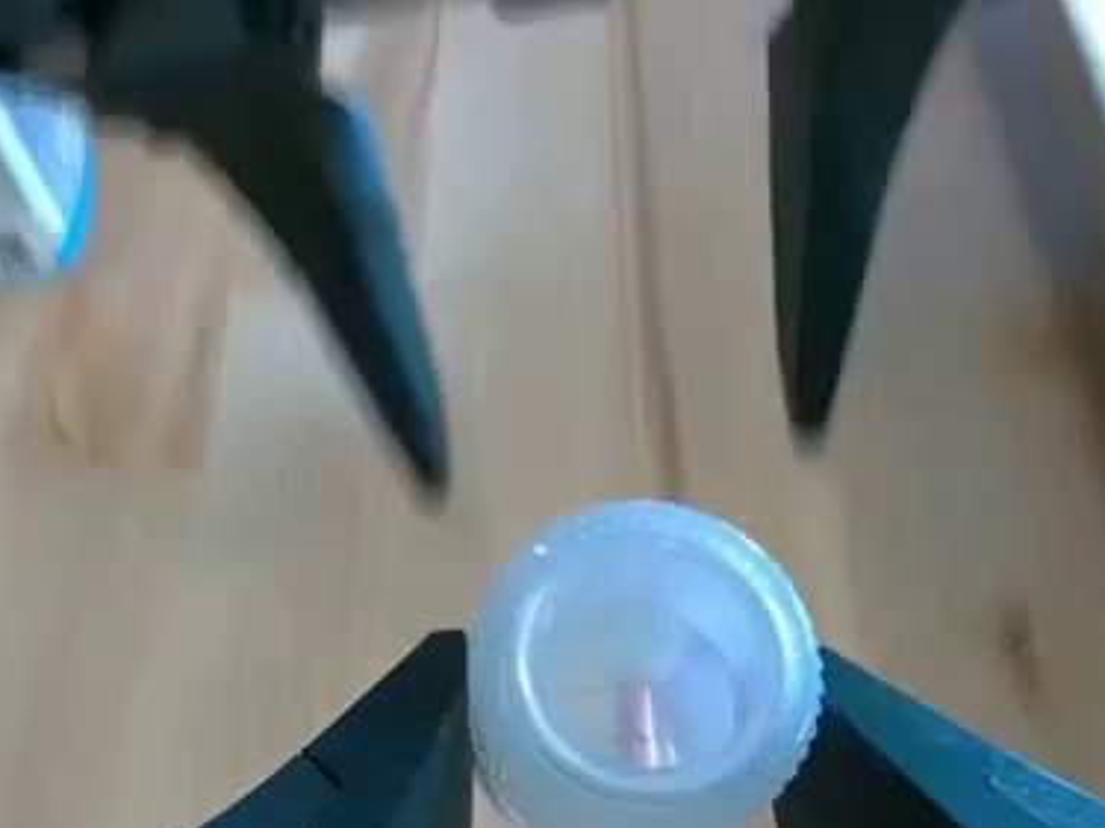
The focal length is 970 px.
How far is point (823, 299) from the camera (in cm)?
13.6
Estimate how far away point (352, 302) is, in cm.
13.7
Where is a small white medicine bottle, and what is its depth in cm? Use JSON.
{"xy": [640, 705], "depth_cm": 8.4}
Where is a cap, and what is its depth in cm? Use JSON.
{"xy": [499, 746], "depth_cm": 8.5}
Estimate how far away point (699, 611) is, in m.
0.087
